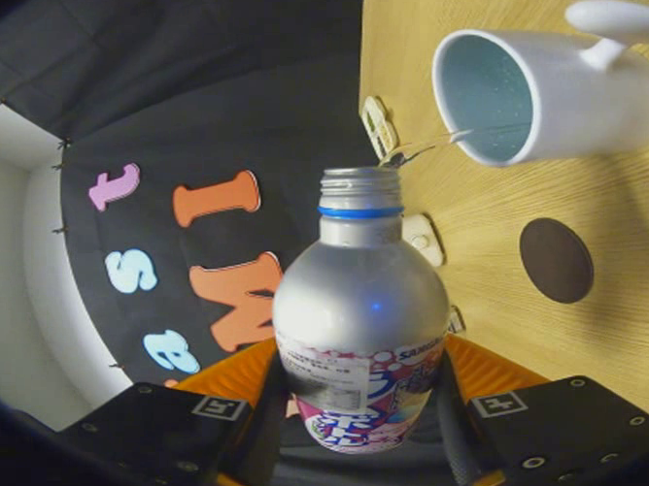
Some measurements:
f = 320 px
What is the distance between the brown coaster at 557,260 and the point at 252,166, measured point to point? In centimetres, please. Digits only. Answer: 70.9
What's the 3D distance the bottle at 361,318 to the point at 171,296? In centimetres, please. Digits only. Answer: 83.9
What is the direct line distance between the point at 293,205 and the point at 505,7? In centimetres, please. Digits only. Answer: 67.5
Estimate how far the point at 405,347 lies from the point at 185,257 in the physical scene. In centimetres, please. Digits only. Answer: 79.4
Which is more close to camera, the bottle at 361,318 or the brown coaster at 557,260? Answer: bottle
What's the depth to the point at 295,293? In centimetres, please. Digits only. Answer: 9.7
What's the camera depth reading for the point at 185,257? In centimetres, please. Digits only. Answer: 77.9
